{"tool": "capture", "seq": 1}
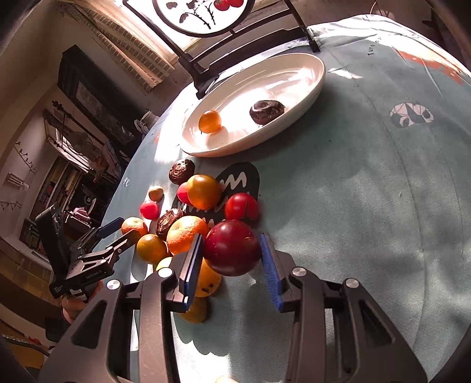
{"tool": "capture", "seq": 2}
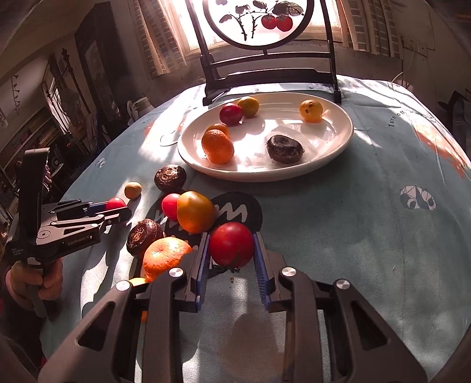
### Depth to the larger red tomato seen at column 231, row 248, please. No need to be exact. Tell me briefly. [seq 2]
4 inches from the camera.

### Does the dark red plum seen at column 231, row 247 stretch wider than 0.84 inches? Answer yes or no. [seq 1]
Yes

